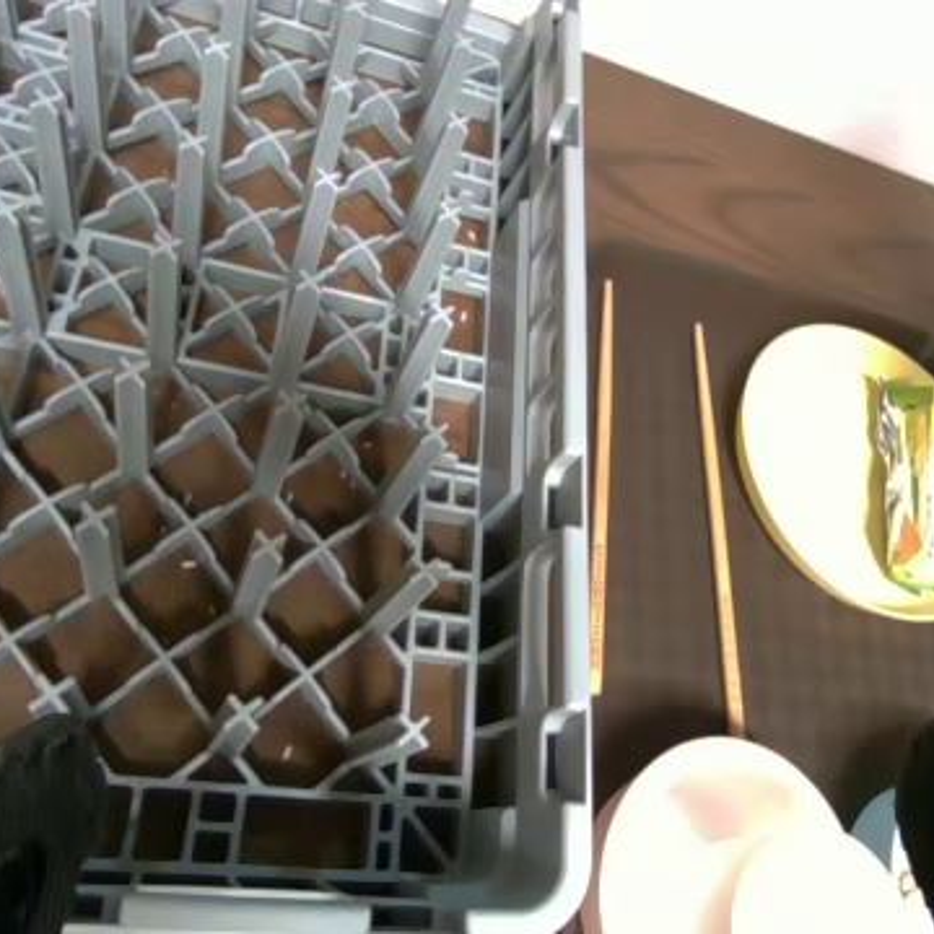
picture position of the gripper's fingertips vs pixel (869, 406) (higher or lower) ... Lower
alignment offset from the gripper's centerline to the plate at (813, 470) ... Right 7.4 inches, down 5.7 inches
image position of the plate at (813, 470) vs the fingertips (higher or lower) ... Higher
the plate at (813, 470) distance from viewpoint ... 19.2 inches
